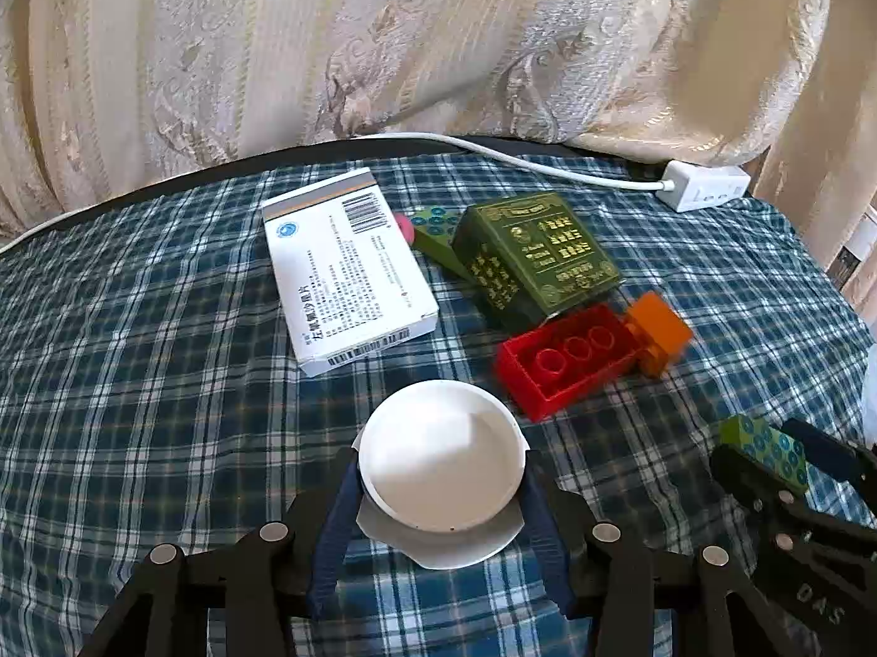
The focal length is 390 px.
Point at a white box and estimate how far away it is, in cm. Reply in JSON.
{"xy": [354, 292], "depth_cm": 16.4}
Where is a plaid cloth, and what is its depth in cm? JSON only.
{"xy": [123, 400], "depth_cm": 14.9}
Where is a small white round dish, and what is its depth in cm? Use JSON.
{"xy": [441, 447], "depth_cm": 11.6}
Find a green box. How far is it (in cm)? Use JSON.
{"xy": [532, 258], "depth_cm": 16.9}
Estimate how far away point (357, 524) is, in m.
0.129
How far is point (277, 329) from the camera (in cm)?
18.2
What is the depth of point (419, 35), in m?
0.241
